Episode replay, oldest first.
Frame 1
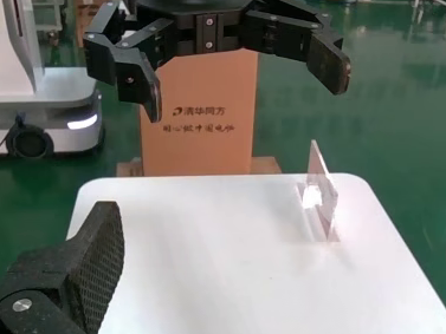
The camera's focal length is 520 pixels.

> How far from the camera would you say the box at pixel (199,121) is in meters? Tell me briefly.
Maybe 1.53 metres.
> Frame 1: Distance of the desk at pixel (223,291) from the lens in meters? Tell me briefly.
Approximately 0.78 metres.
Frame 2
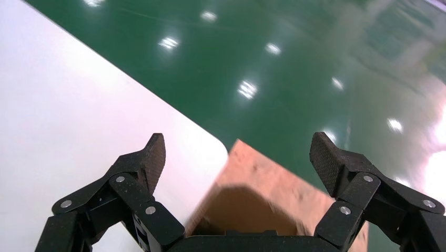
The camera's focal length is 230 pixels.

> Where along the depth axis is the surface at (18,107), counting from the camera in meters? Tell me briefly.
Roughly 0.45 metres from the viewpoint.
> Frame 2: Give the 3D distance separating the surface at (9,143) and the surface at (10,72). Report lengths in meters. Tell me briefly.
It's about 0.17 metres.
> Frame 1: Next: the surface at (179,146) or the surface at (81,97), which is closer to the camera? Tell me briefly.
The surface at (179,146) is the nearer one.
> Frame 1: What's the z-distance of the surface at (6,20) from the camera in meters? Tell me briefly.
2.17 metres from the camera.
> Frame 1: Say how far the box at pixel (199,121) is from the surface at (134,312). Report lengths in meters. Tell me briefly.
My estimate is 0.86 metres.
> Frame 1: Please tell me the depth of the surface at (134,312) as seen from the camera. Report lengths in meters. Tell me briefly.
Close to 0.75 metres.
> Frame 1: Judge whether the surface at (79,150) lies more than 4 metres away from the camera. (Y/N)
N.
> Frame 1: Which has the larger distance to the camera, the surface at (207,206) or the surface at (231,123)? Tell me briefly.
The surface at (231,123) is farther.
